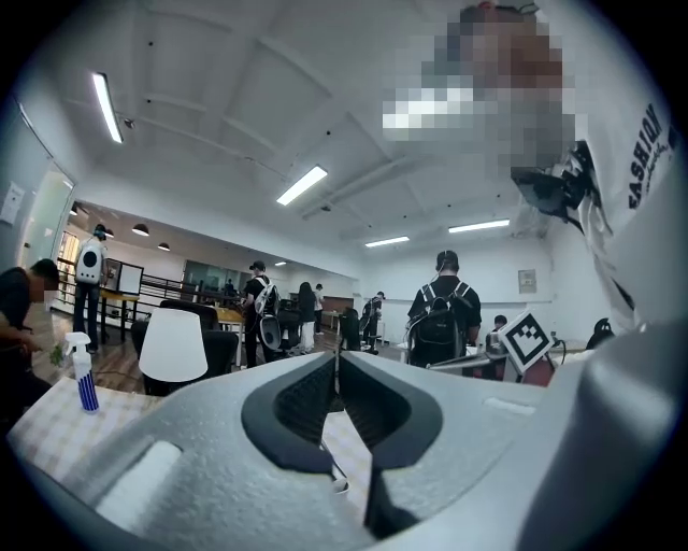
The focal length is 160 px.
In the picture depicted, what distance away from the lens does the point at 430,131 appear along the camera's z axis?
1677mm

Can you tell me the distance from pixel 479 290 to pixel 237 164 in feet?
20.60

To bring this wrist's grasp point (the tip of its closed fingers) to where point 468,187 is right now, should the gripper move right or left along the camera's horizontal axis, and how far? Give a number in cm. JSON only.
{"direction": "right", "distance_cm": 238.7}

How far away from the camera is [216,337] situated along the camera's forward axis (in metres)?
0.63

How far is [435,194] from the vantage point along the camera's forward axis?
9.206 feet

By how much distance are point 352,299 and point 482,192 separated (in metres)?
4.66

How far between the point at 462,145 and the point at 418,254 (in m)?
3.23

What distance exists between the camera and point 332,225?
183.60 inches

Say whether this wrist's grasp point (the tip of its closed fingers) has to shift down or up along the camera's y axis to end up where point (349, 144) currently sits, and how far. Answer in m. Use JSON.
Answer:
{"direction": "up", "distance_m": 2.088}

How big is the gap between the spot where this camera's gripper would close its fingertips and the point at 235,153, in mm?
2721

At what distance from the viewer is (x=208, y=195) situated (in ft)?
8.50

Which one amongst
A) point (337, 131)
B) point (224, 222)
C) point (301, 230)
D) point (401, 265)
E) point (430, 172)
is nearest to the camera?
point (337, 131)

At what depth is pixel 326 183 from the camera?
3.13 m

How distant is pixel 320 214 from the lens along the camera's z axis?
4.17m

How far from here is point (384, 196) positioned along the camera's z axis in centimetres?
320.1

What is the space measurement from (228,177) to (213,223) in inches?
44.14

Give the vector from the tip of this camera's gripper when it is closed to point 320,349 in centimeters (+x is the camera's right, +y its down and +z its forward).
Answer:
(-49.1, 181.0, 361.1)

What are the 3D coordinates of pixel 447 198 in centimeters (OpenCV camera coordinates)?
(219.4, -152.0, 282.8)

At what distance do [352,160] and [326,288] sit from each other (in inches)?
168.39

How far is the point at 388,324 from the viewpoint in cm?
496.6

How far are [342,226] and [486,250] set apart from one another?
400.8cm

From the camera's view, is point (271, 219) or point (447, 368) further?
point (271, 219)

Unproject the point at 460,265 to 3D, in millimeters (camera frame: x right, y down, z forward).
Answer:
(3203, -193, 3785)

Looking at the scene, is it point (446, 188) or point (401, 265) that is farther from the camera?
point (401, 265)

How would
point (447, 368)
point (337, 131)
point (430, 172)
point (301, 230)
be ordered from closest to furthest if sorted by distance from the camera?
point (447, 368)
point (337, 131)
point (430, 172)
point (301, 230)

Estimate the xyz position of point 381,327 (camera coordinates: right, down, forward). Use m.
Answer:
(1.243, 1.706, 4.805)
